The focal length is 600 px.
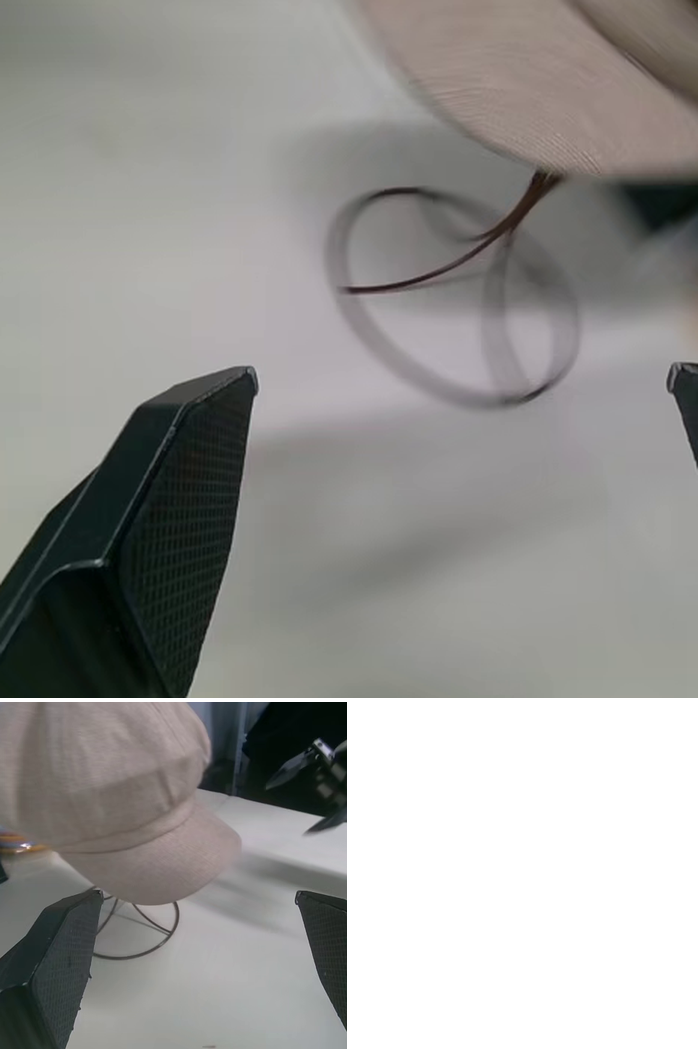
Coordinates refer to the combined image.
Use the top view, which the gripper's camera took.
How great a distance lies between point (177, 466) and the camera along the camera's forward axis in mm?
73

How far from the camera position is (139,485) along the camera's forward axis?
6.7 centimetres

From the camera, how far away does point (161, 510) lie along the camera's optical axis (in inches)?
2.73

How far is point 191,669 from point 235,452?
1.23 inches

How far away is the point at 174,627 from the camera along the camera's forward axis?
0.072m

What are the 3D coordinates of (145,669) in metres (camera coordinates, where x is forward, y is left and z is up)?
(0.069, 0.023, -0.037)

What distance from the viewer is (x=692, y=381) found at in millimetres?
98

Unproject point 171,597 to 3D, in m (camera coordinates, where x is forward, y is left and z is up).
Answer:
(0.071, 0.021, -0.030)

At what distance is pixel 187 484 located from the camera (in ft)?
0.249

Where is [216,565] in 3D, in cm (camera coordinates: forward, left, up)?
(8.6, 1.9, -3.1)

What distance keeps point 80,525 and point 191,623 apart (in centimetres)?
2.3

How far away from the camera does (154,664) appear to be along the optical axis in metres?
0.068

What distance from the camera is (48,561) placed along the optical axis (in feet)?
0.200

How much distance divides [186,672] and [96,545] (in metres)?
0.026

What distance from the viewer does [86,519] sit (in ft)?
0.211
